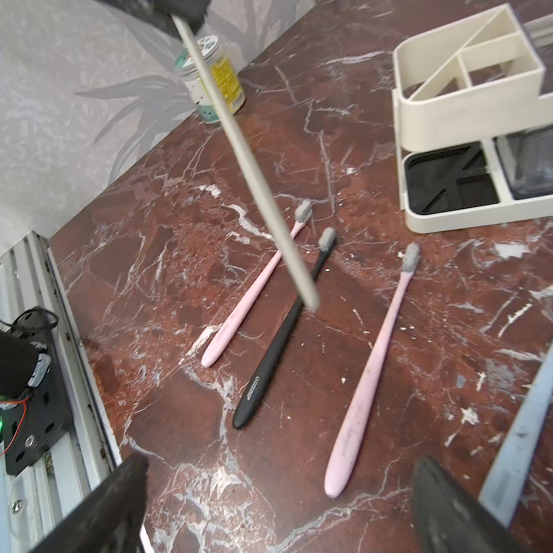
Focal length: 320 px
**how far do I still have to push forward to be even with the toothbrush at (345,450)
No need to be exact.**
80 mm

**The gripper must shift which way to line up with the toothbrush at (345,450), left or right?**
right

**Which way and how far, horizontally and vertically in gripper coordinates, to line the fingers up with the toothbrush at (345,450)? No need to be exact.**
right: 44 mm and down: 96 mm

